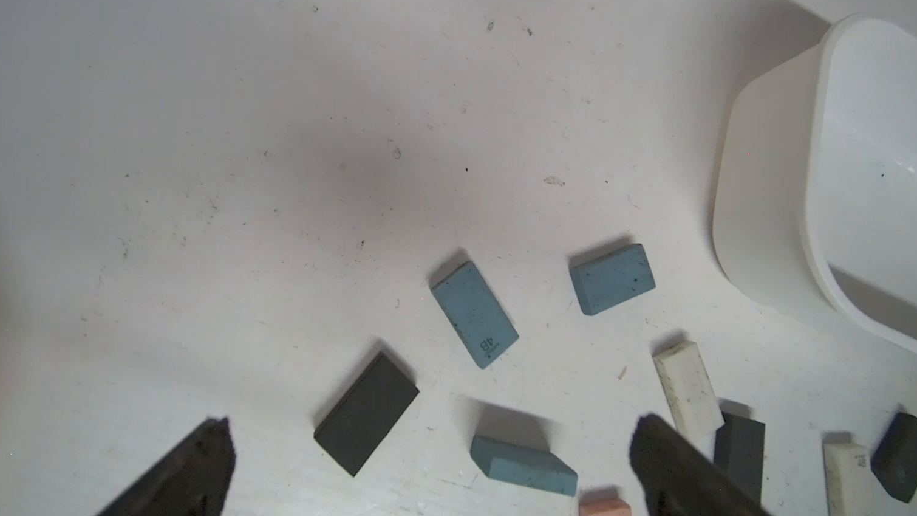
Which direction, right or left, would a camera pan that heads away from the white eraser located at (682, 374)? left
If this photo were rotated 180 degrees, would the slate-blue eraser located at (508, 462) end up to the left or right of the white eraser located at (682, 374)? right
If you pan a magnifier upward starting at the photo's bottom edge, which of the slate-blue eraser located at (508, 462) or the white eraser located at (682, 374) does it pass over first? the slate-blue eraser
